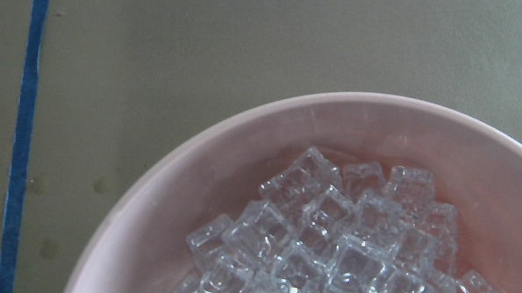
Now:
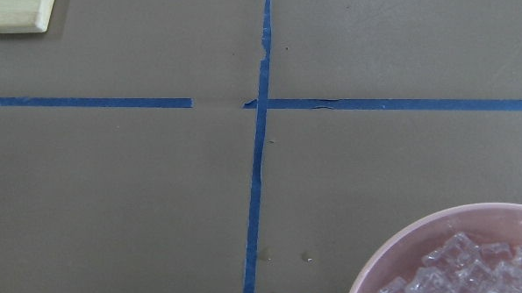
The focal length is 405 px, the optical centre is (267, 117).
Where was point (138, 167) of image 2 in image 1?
out of view
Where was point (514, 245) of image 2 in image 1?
[389, 166]
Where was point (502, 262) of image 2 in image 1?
[367, 191]
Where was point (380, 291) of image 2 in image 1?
[191, 236]
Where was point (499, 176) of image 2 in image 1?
[384, 73]
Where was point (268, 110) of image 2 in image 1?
out of view
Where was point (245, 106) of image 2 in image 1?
out of view
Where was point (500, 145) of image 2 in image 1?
[390, 29]
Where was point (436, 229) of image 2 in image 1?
[262, 139]
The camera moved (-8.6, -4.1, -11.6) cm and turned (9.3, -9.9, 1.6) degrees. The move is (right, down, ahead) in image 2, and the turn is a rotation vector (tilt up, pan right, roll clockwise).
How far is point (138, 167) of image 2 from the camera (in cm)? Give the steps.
Match in image 1: out of view, so can't triangulate
Estimated depth ≈ 40.1 cm
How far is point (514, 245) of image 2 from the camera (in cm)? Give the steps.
Match in image 1: (389, 166)
Lens distortion: small
Corrected for the turn = (389, 166) rotated by (-9.3, 9.9, -1.6) degrees = (479, 236)
Disparity in x = 479 − 514 = -35 px
Pixels from centre = 479 − 267 = 212 px
Depth = (focal length × move right − pixels from centre × move ahead) ÷ disparity = (405 × (-8.6) − 212 × (-11.6)) ÷ (-35) = (-3483 − (-2459.2)) ÷ (-35) = -1023.8 ÷ (-35) = 29.3 cm
